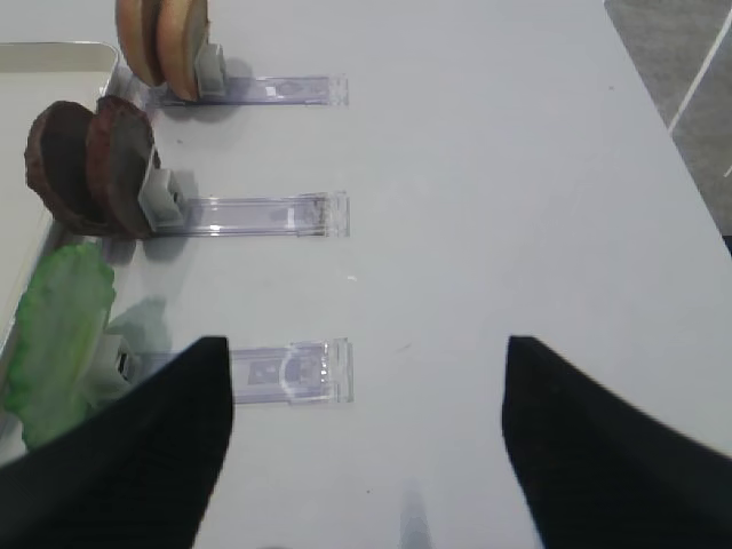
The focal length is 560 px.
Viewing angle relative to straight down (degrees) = 35
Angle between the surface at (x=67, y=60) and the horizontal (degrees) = 69
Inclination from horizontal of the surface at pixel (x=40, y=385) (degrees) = 72
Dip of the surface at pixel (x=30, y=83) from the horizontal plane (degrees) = 1
